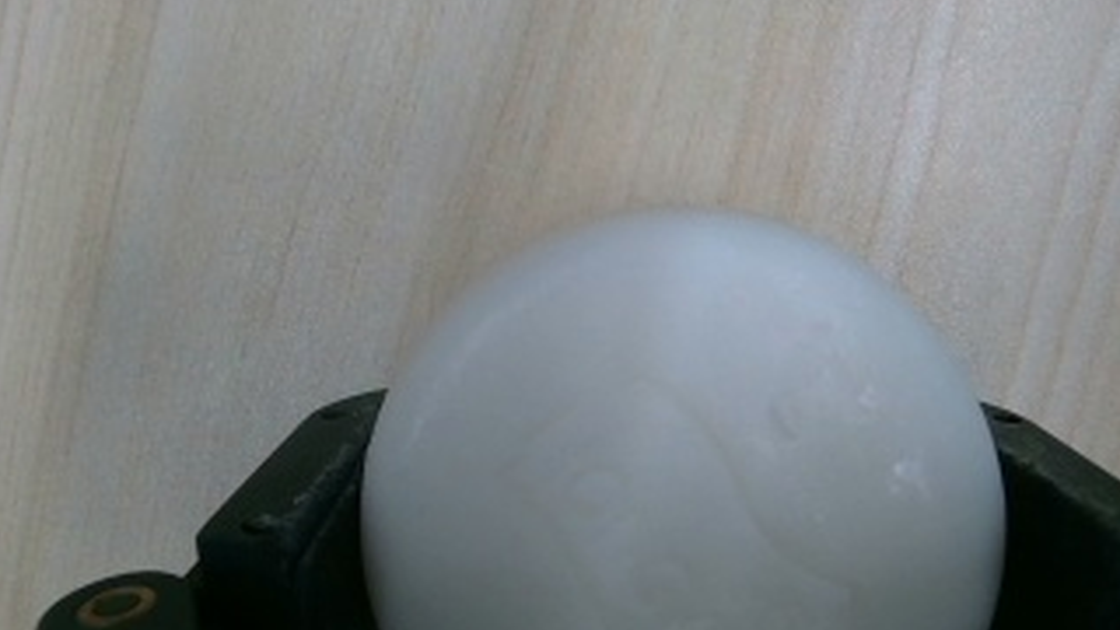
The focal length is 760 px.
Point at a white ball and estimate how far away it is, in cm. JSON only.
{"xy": [687, 495], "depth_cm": 6.5}
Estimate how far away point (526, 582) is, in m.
0.067
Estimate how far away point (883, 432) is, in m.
0.067
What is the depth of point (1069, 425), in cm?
10.6
